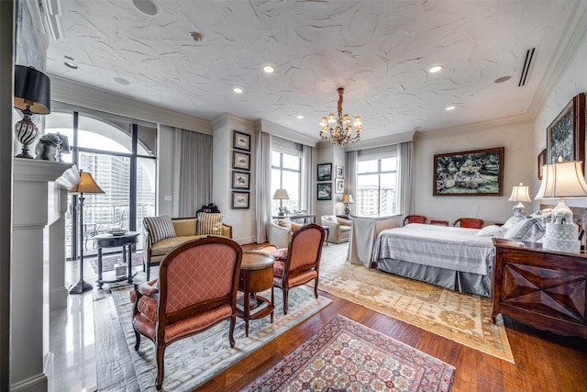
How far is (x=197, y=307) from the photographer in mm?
1555

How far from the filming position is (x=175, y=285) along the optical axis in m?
1.41

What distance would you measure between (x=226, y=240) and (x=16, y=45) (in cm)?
192

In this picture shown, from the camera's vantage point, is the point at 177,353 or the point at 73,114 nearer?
the point at 177,353

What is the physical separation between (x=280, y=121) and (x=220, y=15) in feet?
10.9

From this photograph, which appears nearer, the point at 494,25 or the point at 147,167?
the point at 494,25

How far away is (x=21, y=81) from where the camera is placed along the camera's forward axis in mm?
1318

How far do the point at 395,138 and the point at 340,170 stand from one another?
6.24 ft

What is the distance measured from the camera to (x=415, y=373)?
62.5 inches

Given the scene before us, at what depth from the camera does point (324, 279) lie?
3.38 meters

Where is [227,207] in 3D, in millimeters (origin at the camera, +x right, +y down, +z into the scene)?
(-1545, 281, 5184)

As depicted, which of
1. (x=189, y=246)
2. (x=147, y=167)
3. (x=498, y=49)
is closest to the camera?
(x=189, y=246)

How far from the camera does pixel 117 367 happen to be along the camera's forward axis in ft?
5.32

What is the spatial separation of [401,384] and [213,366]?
133cm

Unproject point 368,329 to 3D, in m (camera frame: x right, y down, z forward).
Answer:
(0.72, 1.28, 2.11)

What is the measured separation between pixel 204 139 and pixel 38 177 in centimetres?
445

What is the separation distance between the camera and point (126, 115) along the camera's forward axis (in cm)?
433

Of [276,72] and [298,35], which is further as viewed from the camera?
[276,72]

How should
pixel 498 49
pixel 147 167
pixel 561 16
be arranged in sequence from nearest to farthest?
1. pixel 561 16
2. pixel 498 49
3. pixel 147 167

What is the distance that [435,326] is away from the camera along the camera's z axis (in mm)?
2176

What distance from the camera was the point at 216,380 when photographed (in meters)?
1.51

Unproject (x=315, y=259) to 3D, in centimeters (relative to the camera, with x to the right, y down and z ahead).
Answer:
(26, 75, 262)

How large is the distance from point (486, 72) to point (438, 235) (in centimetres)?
245
